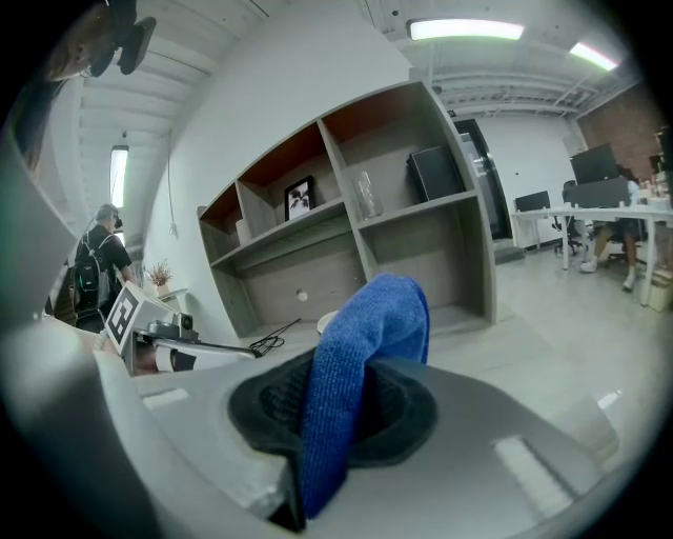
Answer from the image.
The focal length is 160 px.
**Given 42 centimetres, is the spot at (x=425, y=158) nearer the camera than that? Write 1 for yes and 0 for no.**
1

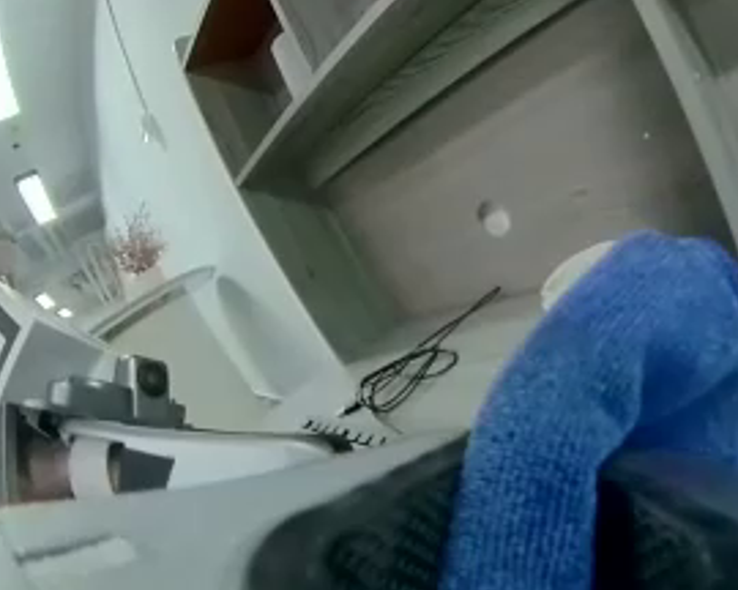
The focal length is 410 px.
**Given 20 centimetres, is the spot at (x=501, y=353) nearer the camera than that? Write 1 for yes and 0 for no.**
0

